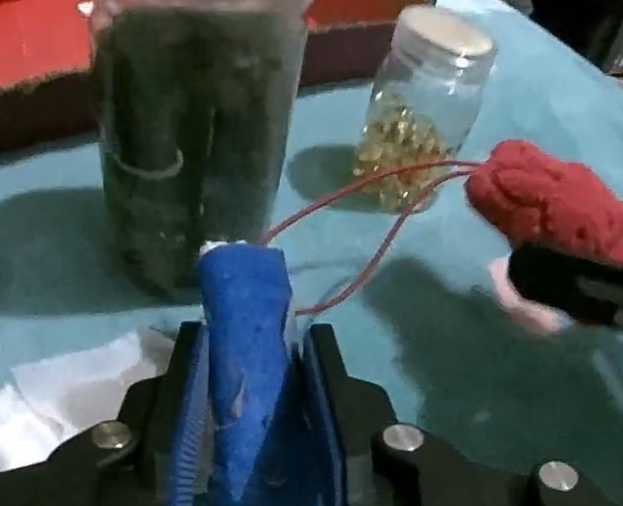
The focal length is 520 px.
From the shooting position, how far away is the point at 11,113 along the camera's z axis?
0.174 metres

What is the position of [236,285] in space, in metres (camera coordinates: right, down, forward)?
(-0.018, 0.008, 0.125)

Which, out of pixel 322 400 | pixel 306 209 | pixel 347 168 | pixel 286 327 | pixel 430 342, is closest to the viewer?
pixel 322 400

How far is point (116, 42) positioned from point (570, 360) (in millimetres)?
189

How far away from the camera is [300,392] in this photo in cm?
11.2

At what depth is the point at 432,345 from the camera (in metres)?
0.178

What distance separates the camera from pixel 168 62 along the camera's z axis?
10.3 cm

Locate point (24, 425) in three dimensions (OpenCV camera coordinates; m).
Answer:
(-0.070, 0.045, 0.110)

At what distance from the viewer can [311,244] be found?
0.197m

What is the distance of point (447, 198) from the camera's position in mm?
230

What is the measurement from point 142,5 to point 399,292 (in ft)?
0.441

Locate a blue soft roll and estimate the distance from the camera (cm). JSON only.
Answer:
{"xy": [250, 358], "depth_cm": 11.3}

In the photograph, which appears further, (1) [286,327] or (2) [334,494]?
(1) [286,327]

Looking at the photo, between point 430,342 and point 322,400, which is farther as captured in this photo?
point 430,342

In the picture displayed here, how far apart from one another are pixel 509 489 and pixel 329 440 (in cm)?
3.1

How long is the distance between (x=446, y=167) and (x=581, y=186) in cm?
6.9

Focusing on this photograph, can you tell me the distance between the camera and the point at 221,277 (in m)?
0.127

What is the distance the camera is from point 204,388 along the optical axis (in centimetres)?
10.0
